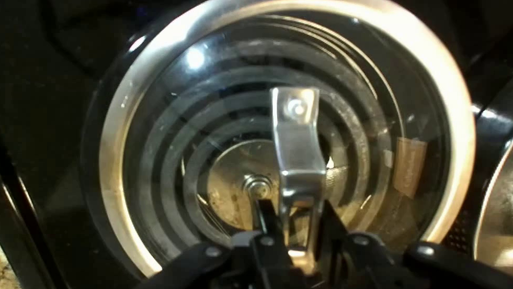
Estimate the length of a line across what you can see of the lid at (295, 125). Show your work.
Physical size ≈ 16.3 cm
Edge pixels: (100, 145), (470, 108)
Apparent size = √((470 − 100)² + (145 − 108)²) = 372 px
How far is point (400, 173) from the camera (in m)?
0.192
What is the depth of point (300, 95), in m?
0.154
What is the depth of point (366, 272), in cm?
11.3
